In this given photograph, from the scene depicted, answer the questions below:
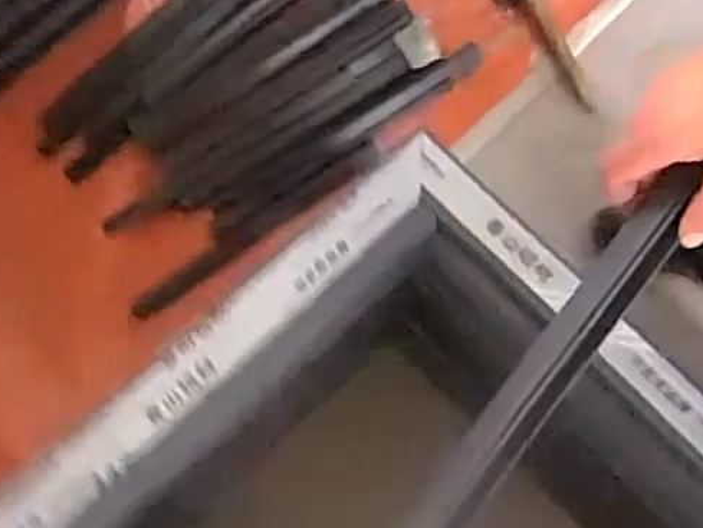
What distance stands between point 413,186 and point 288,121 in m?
0.65

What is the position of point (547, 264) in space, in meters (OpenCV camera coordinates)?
(0.168, 0.000, 0.760)

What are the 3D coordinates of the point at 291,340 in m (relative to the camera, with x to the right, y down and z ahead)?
(-0.055, 0.069, 0.807)

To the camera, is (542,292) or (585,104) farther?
(585,104)

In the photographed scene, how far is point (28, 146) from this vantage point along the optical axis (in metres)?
1.38

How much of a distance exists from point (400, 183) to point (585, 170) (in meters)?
0.74

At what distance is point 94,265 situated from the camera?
1370 millimetres

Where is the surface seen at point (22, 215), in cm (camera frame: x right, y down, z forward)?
(-49.1, -7.3, 134.0)

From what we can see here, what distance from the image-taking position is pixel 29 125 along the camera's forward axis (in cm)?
138.1

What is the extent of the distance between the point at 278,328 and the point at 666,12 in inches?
38.52

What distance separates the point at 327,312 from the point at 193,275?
23.42 inches

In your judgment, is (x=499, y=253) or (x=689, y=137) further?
(x=499, y=253)

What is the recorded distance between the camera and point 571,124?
1.43 m

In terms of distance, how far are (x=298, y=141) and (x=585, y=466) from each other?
2.309 ft

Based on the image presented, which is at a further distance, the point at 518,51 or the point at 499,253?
the point at 518,51

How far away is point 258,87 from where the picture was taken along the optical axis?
54.92 inches

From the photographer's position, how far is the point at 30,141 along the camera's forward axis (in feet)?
4.51

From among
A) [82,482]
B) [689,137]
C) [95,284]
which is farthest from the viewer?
[95,284]

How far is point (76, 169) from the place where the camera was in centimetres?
136.7

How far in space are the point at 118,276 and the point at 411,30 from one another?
1.967 ft

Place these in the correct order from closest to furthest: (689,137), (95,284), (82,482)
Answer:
(689,137), (82,482), (95,284)

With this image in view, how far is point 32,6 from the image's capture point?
4.376ft

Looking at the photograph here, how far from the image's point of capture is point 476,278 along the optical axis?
0.86 meters
